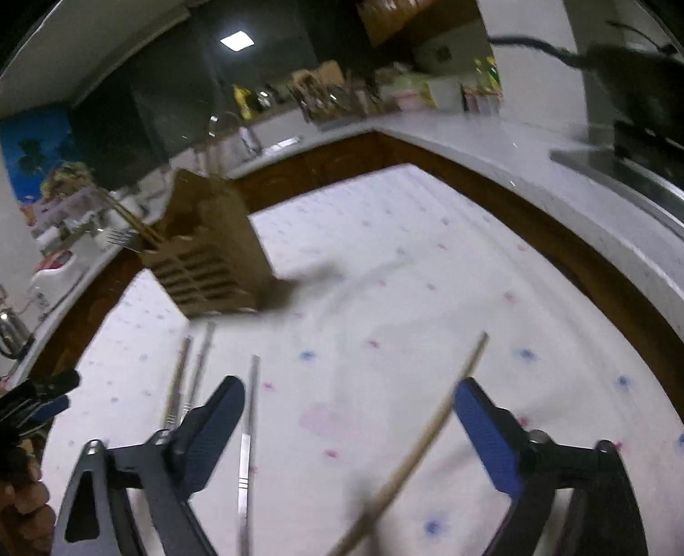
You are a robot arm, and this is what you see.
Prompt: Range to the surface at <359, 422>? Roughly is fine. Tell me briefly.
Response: It's about 17 centimetres away.

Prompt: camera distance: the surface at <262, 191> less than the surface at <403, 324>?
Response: no

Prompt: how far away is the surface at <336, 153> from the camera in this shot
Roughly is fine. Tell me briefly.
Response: That's 122 centimetres.

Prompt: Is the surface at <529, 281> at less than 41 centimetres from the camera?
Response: yes

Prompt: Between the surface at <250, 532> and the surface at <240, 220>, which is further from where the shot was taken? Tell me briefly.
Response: The surface at <240, 220> is more distant.

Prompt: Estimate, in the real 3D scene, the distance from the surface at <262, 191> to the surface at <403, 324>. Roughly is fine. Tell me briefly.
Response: It's about 123 centimetres.

